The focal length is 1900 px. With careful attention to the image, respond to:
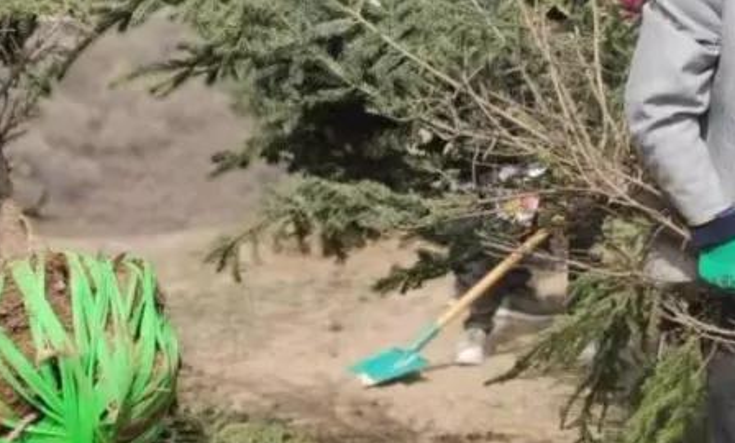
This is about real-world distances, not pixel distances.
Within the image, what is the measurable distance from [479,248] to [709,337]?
4.38ft

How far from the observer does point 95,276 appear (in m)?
3.38

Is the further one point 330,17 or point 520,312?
point 520,312

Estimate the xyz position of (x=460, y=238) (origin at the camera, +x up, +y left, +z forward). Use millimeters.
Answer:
(-45, -241, 4936)

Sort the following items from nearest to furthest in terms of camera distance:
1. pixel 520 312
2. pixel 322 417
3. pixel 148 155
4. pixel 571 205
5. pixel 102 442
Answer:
pixel 102 442
pixel 571 205
pixel 322 417
pixel 520 312
pixel 148 155

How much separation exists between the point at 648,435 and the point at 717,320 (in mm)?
1250

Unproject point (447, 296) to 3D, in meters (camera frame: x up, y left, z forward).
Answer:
(-0.37, -0.39, 9.28)

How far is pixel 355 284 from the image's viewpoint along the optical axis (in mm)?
9509

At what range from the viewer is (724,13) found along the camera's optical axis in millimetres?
3625

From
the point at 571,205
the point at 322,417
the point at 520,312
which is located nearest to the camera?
the point at 571,205

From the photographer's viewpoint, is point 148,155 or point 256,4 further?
point 148,155

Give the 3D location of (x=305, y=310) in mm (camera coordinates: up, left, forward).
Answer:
(-417, 286, 8887)

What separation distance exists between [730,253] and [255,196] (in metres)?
10.1

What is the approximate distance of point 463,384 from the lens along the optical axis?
7382 mm

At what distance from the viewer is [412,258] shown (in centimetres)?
1060

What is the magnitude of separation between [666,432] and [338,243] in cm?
101

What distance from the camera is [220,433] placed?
5.33m

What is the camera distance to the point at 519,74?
15.0 ft

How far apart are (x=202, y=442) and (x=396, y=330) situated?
3.34m

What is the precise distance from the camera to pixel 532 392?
710 cm

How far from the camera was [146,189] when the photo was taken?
14.2 meters

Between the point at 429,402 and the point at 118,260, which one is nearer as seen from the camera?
the point at 118,260

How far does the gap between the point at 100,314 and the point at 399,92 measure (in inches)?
63.6
